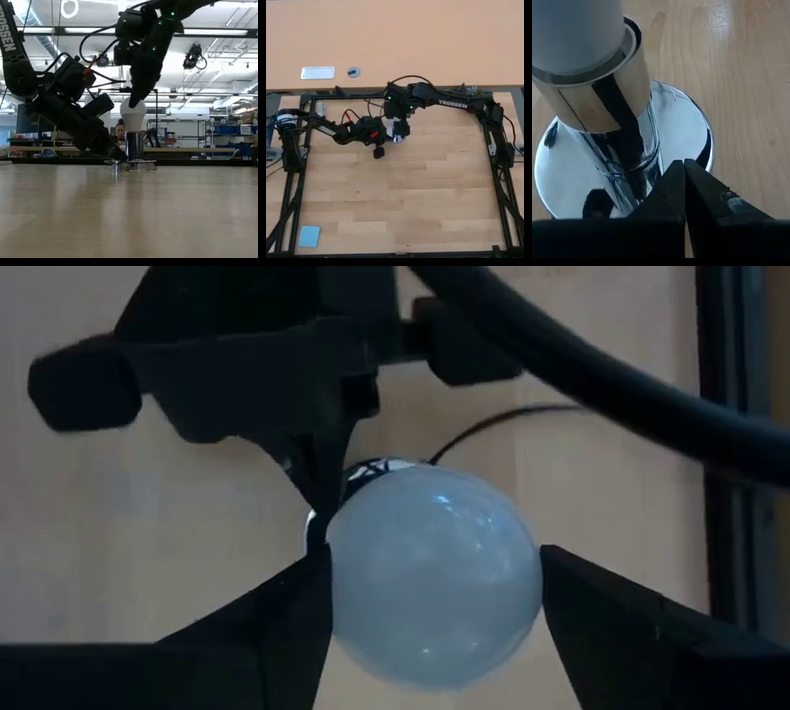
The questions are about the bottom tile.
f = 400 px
distance, fingertips to the lightbulb at 431,574	13 millimetres.
